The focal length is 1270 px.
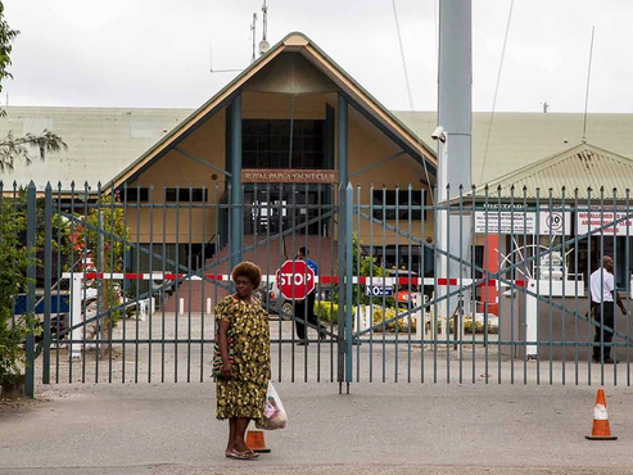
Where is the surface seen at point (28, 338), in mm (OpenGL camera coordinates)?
(-3010, -1055, -13413)

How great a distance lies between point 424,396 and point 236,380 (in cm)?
481

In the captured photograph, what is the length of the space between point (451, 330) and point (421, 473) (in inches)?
546

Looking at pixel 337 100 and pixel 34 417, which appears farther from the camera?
pixel 337 100

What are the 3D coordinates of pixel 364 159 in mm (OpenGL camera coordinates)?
(1488, 2432, -39818)

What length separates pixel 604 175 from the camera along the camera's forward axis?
28462 mm

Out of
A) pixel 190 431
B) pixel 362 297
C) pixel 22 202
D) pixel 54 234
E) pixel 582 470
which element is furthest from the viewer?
pixel 362 297

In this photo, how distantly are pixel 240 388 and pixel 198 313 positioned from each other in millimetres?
22658

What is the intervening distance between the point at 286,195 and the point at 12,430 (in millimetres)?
28015

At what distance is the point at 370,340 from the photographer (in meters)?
13.3

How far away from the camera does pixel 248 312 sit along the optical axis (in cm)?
947

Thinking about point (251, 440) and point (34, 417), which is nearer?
point (251, 440)

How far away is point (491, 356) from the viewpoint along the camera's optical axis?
19280 mm

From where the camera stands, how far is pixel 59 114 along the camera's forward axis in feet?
145

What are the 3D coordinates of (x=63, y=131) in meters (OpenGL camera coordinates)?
(-8.44, 3.53, -42.71)

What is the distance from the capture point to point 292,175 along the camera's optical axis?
3741 cm

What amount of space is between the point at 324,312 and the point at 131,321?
4.75 metres

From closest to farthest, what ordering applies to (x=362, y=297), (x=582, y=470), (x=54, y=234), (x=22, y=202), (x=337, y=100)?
1. (x=582, y=470)
2. (x=22, y=202)
3. (x=54, y=234)
4. (x=362, y=297)
5. (x=337, y=100)

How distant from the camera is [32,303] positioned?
1341 cm

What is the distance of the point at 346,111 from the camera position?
36.7 m

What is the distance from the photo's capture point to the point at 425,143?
37552mm

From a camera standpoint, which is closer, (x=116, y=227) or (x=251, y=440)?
(x=251, y=440)

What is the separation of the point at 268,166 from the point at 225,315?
98.6 feet
